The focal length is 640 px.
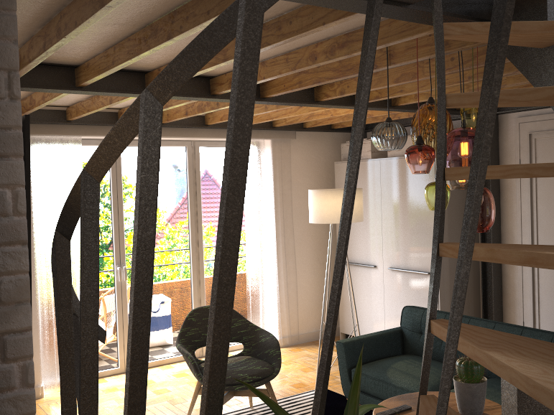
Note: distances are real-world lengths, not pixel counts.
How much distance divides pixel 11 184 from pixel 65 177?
4228 mm

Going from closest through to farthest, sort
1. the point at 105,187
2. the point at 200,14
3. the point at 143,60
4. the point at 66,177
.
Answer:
the point at 200,14 → the point at 143,60 → the point at 66,177 → the point at 105,187

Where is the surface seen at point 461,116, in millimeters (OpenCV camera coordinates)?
(924, -455, 3148)

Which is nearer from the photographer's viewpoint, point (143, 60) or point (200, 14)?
point (200, 14)

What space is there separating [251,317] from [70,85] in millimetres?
3558

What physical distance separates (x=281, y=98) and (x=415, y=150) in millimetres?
1767

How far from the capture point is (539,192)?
5514 millimetres

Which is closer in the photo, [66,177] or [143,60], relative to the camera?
[143,60]

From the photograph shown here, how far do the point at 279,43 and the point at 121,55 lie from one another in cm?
85

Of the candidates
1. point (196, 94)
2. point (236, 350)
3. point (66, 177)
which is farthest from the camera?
point (236, 350)

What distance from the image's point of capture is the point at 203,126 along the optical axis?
6.27 m

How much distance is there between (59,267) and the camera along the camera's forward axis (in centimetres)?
150

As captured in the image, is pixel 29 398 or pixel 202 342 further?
pixel 202 342

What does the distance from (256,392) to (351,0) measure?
139cm

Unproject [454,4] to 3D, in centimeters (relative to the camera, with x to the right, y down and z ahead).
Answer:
(67, -76, 237)

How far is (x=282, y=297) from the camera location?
22.6 ft

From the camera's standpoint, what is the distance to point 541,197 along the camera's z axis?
5501 mm

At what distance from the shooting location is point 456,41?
2998mm

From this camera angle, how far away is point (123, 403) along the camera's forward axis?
17.5 feet

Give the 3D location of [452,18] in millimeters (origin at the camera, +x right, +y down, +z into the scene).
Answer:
(643, -694, 2308)

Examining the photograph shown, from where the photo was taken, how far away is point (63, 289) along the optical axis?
1.51m

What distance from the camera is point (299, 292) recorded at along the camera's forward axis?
23.2ft

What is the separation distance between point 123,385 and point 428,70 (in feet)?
12.9
